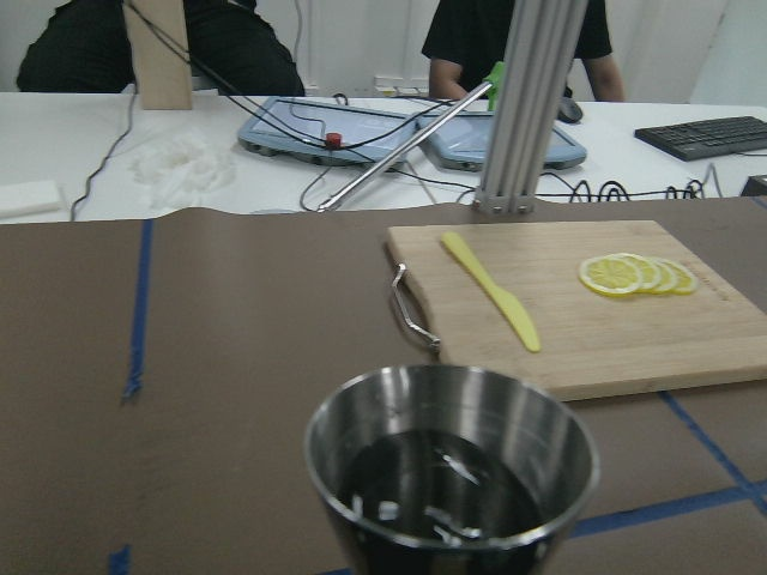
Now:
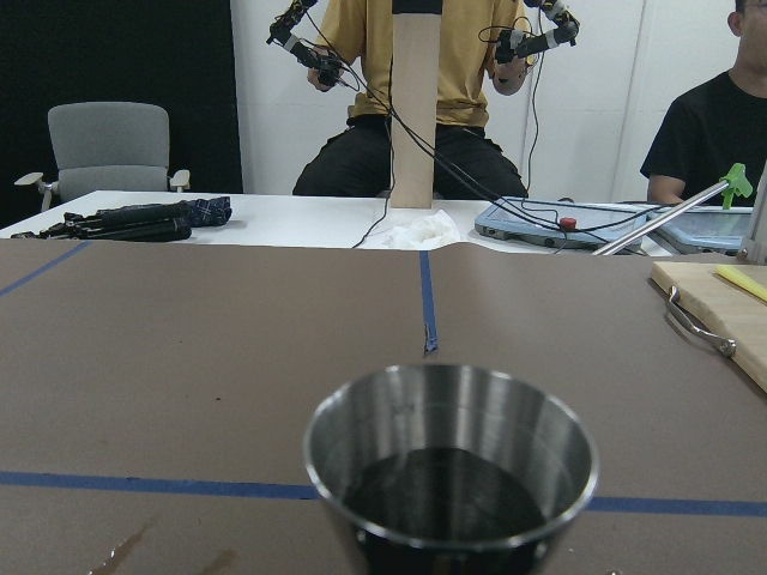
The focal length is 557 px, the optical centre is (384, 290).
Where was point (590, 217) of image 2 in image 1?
[360, 126]
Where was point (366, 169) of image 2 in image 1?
[112, 50]
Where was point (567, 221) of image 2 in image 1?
[332, 137]
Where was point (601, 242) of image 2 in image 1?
[366, 161]
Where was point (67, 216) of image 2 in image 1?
out of view
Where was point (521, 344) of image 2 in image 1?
[236, 365]
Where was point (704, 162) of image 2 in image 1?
[478, 45]
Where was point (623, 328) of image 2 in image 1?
[346, 324]
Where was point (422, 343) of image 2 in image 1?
[123, 382]
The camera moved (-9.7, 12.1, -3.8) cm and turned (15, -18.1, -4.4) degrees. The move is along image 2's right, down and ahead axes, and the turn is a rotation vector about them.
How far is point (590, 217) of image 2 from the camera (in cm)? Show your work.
Same point in image 1: (360, 126)
Lens distortion: small
Corrected for the turn = (360, 126) rotated by (-15, 18.1, 4.4) degrees = (545, 280)
Disparity in y = 280 − 217 = 63 px
Pixels from centre = 280 − 290 = -10 px
Depth = (focal length × move down − pixels from centre × move ahead) / disparity = (557 × 12.1 − (-10) × (-3.8)) / 63 = (6739.7 − 38) / 63 = 6701.7 / 63 = 106.4 cm
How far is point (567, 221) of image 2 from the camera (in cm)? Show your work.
Same point in image 1: (332, 137)
Lens distortion: small
Corrected for the turn = (332, 137) rotated by (-15, 18.1, 4.4) degrees = (516, 289)
Disparity in y = 289 − 221 = 68 px
Pixels from centre = 289 − 290 = -1 px
Depth = (focal length × move down − pixels from centre × move ahead) / disparity = (557 × 12.1 − (-1) × (-3.8)) / 68 = (6739.7 − 3.8) / 68 = 6735.9 / 68 = 99.1 cm
